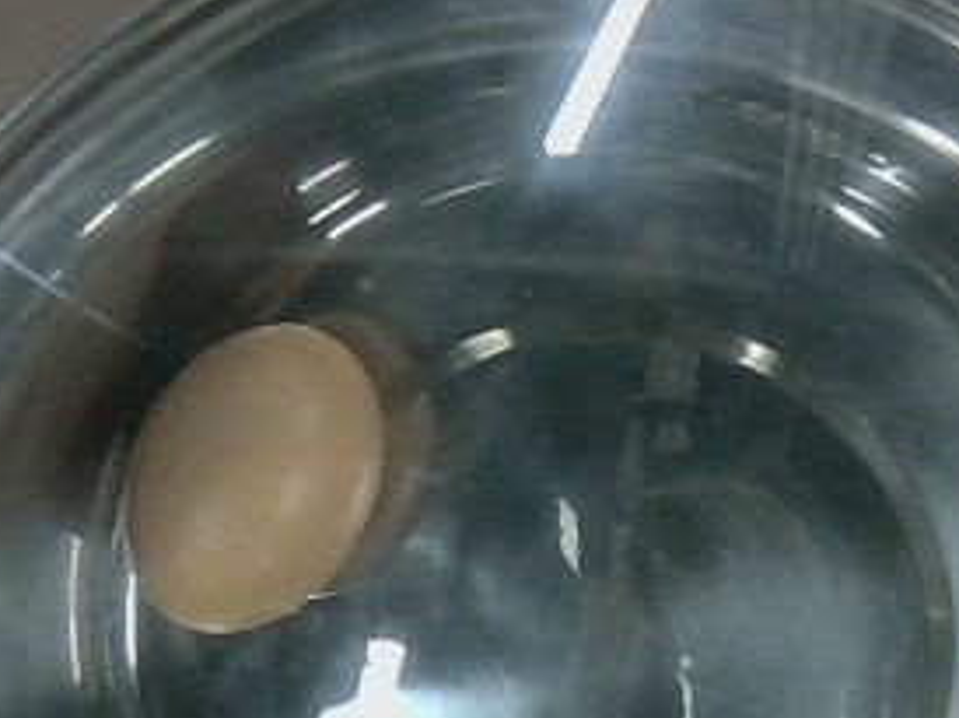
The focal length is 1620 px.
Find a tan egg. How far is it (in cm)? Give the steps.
Pixel: (257, 467)
Edges: (255, 330), (255, 625)
Span in pixels = 625 - 330 = 295 px
True span ≈ 5.5 cm
Depth = focal length × true span / span in pixels = 1620 × 5.5 / 295 = 30.2 cm
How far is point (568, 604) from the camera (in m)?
0.313
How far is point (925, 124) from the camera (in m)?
0.237
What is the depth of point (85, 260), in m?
0.225
